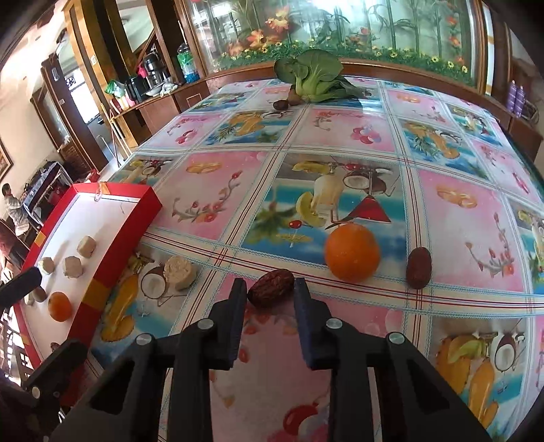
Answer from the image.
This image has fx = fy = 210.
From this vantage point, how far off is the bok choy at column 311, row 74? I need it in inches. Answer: ~11.1 in
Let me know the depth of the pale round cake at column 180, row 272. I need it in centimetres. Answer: ~13.8 cm
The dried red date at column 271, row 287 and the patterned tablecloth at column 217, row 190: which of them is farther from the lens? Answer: The patterned tablecloth
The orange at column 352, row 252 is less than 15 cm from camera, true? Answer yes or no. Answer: Yes
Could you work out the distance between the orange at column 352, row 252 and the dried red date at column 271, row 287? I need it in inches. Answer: ~2.0 in
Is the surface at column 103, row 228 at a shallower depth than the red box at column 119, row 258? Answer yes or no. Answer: No
